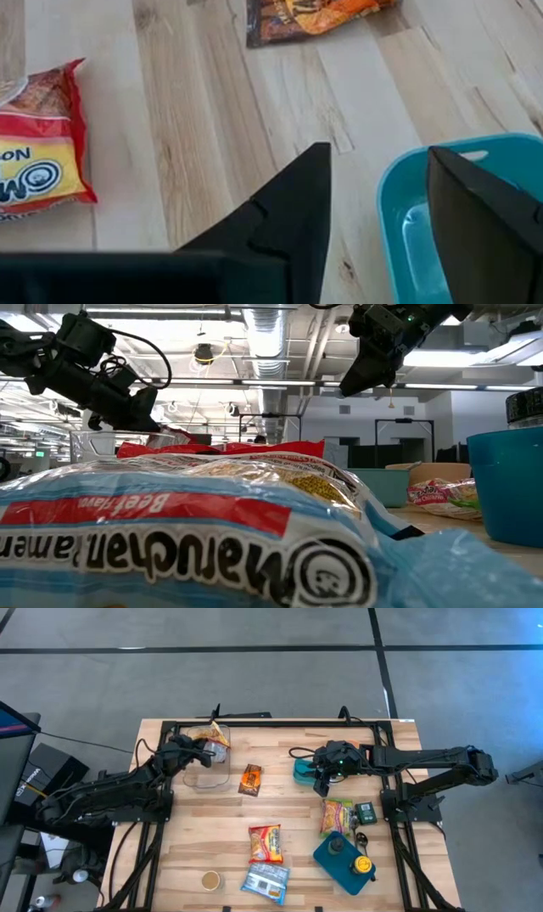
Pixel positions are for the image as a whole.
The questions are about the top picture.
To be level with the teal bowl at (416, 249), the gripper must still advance 125 mm.
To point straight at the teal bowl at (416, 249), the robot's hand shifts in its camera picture down.
